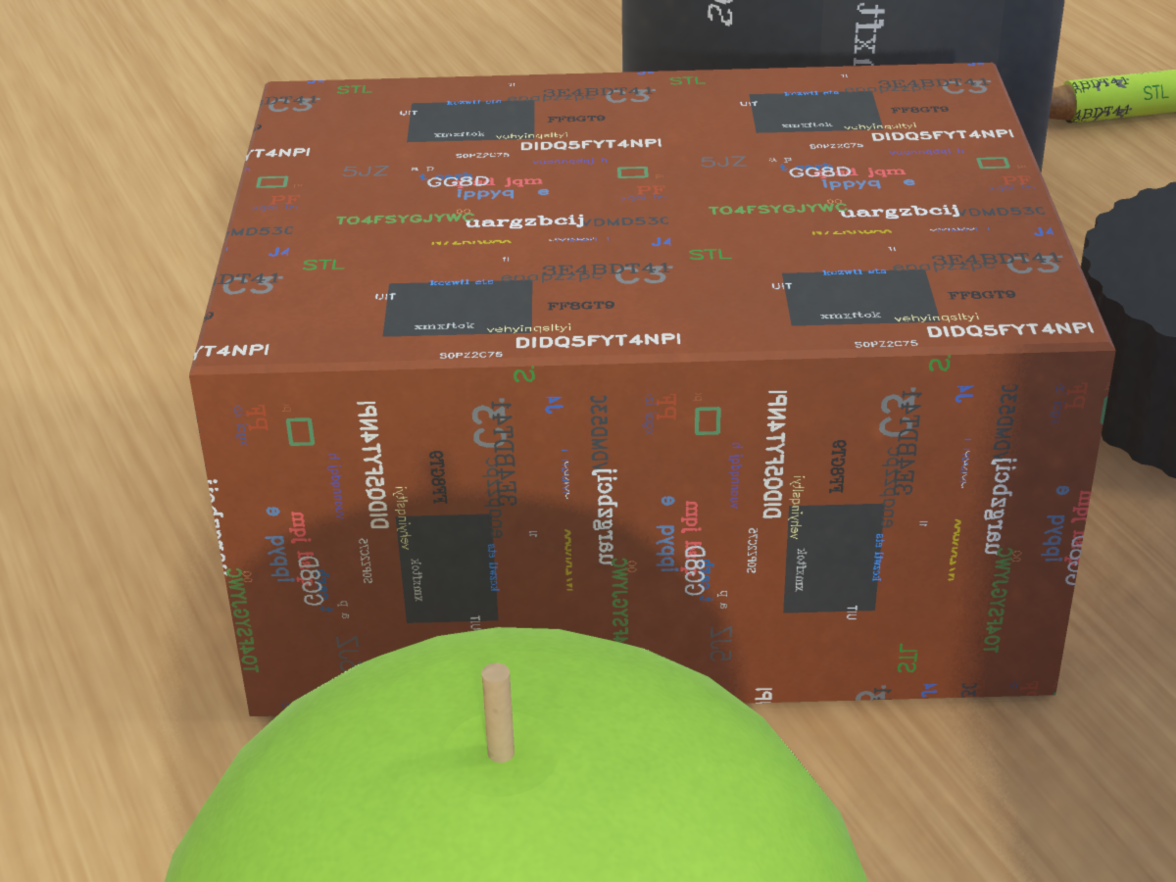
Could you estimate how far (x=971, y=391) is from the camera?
0.246m

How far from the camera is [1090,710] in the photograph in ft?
0.910

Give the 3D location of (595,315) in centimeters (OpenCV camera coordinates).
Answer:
(0.1, -1.6, 25.0)

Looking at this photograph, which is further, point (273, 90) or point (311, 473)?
point (273, 90)

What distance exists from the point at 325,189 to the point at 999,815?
13.0 centimetres

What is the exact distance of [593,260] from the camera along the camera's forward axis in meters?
0.261

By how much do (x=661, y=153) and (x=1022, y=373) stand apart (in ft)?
0.227

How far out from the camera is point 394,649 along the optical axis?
0.271 metres

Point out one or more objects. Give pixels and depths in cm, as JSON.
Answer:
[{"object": "box", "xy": [654, 378], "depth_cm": 24.4}]

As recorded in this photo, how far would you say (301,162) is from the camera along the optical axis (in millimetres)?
285

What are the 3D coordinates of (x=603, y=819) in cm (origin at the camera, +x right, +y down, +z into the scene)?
(0.1, 3.4, 17.2)

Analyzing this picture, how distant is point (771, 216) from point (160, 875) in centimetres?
12.3

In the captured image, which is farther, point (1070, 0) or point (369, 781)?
point (1070, 0)

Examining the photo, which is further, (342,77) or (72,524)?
(342,77)

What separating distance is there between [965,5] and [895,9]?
0.51 inches

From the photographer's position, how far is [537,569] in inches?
10.35

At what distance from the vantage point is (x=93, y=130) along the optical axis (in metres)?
0.428

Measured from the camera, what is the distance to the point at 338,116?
11.68 inches
